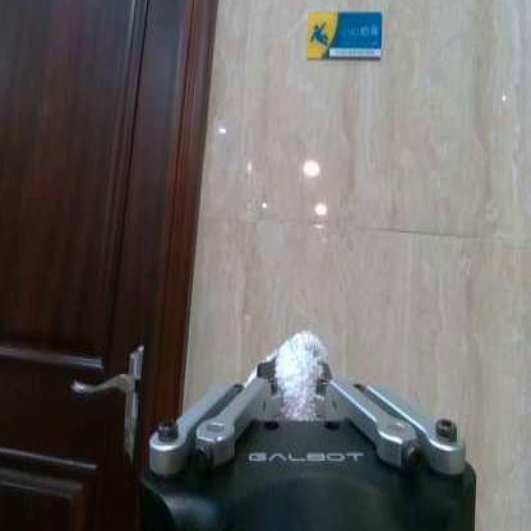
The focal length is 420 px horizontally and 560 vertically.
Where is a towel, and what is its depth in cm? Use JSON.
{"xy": [300, 374], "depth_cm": 19.8}
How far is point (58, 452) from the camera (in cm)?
75.4
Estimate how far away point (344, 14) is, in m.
0.692
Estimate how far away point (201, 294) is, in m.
0.657
